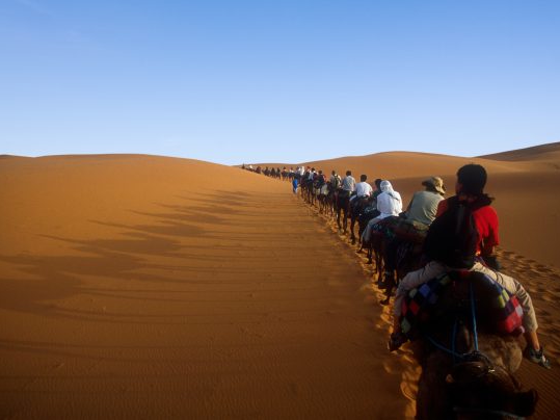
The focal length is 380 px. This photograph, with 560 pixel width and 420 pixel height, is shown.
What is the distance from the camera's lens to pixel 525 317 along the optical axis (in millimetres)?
3163

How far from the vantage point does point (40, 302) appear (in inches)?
267

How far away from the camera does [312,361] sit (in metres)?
4.79

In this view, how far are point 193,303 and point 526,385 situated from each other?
509 centimetres

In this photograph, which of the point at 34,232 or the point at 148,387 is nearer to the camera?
the point at 148,387

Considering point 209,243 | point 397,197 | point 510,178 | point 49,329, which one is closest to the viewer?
point 49,329

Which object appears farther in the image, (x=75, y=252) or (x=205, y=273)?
(x=75, y=252)

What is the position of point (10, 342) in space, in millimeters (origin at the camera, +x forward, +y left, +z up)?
(5225, 3775, -1859)

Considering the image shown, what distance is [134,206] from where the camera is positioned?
19.0 metres

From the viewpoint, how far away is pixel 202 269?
9200 mm

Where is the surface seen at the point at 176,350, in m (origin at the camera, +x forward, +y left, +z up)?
(5.03, 1.40, -1.89)

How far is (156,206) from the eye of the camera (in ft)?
65.8

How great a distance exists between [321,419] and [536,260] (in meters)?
9.74

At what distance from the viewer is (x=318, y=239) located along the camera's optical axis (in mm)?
13303

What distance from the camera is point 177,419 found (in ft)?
12.1

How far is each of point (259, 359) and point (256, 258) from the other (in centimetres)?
567

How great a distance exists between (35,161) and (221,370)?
52.9 meters

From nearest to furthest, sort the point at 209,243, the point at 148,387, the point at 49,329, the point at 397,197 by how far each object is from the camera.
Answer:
the point at 148,387, the point at 49,329, the point at 397,197, the point at 209,243

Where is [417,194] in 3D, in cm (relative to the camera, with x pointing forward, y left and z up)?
(568, -207, 23)

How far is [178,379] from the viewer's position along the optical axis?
4344 millimetres

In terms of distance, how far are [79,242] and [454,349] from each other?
11550mm

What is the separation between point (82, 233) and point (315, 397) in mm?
11305
